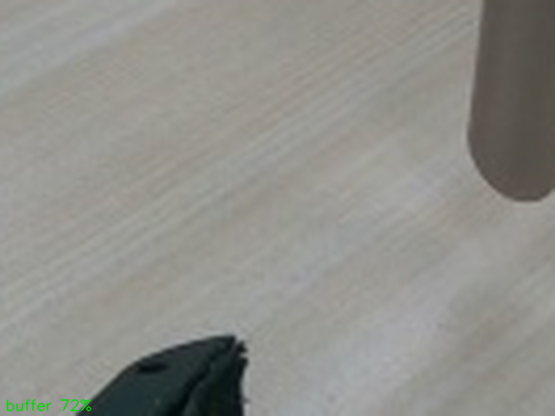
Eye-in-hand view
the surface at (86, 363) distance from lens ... 16 cm.
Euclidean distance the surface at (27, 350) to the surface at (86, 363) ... 1 cm.
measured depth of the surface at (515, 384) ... 15 cm.
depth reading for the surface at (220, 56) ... 21 cm.
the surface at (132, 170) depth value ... 19 cm.
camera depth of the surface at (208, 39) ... 21 cm.
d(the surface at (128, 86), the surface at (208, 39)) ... 2 cm.
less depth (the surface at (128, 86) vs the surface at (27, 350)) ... The surface at (27, 350).
